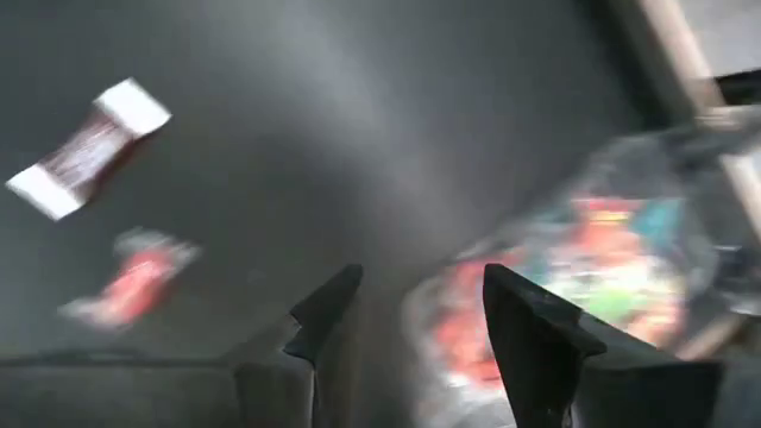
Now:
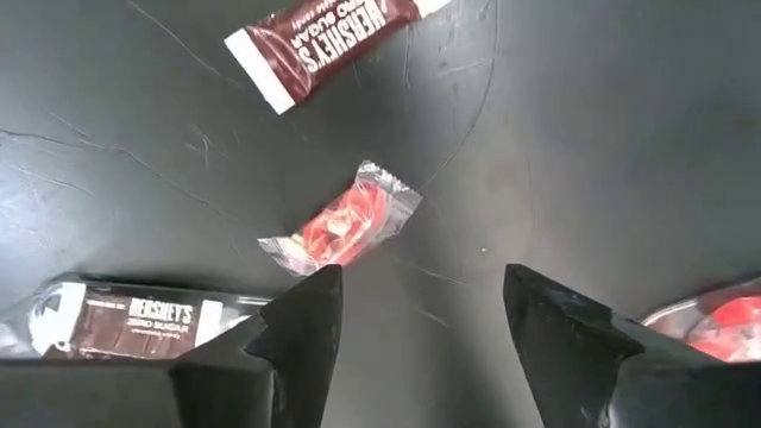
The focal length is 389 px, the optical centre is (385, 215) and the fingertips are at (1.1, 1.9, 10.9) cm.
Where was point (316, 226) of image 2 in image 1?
[121, 283]
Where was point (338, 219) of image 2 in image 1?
[140, 273]
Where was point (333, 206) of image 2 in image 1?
[127, 268]
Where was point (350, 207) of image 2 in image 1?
[145, 263]
